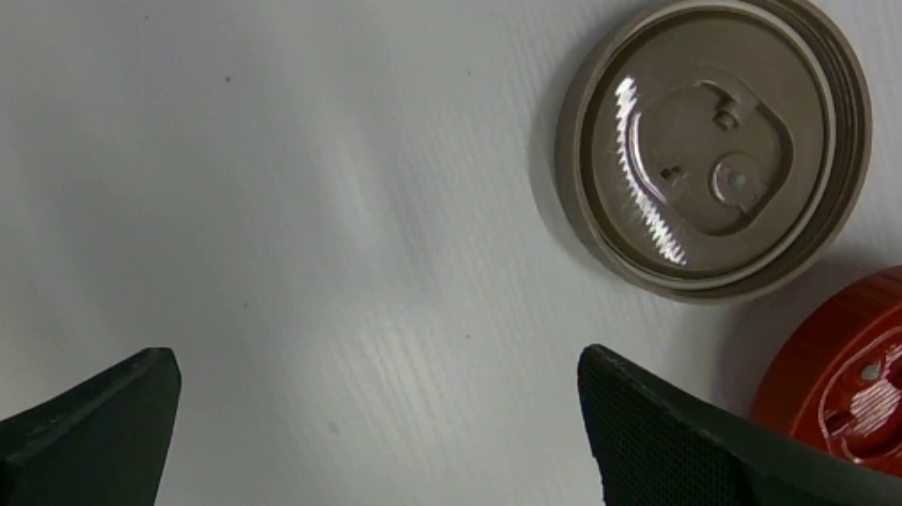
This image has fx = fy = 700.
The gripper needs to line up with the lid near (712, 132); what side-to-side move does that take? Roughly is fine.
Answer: right: 13 centimetres
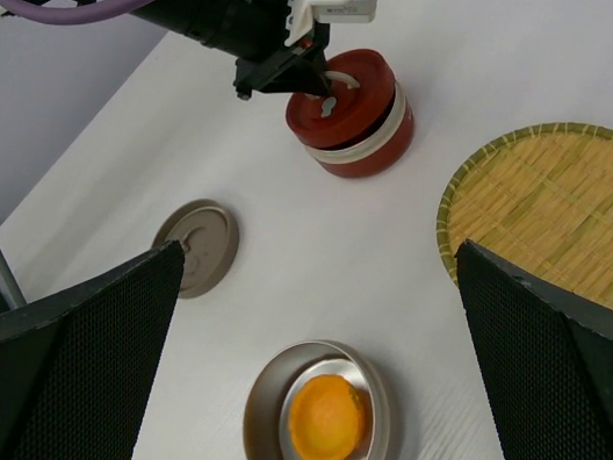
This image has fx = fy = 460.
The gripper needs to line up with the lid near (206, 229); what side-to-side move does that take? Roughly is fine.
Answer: left: 14 centimetres
